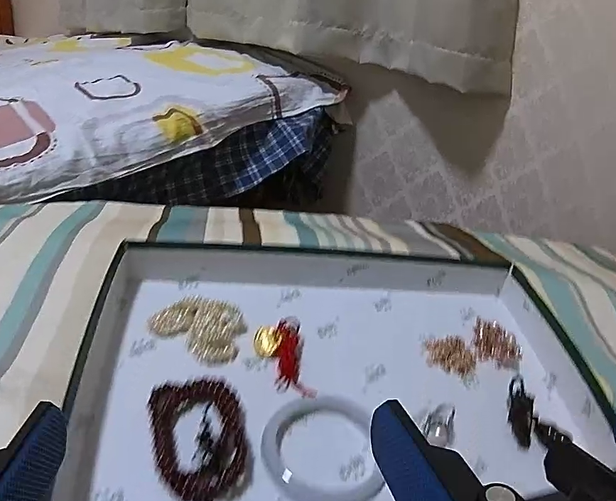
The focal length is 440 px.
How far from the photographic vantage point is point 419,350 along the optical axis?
299 millimetres

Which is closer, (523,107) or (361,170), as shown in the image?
(523,107)

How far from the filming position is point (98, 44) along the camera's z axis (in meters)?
1.185

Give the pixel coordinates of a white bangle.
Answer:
[322, 449]

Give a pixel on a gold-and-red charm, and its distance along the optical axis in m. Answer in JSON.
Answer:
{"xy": [279, 349], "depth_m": 0.269}

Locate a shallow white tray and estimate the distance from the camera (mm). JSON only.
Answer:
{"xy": [311, 268], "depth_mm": 331}

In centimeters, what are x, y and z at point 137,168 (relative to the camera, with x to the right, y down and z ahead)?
(-25.8, -13.2, 63.1)

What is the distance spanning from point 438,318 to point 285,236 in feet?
0.496

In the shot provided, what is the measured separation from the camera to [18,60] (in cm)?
98.2

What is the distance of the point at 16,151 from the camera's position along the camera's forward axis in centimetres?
50.0

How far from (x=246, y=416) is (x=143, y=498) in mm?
75

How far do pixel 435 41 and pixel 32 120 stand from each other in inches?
28.58

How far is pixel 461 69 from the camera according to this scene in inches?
29.04

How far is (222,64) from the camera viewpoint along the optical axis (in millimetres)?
914

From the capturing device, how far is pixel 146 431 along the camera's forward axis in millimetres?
204

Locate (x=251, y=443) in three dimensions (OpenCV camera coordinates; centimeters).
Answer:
(-2.7, 10.1, 21.2)

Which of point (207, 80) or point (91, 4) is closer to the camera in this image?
point (207, 80)

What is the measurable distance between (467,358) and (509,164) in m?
0.683

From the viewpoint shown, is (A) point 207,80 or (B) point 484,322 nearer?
(B) point 484,322

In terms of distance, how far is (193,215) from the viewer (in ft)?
1.458
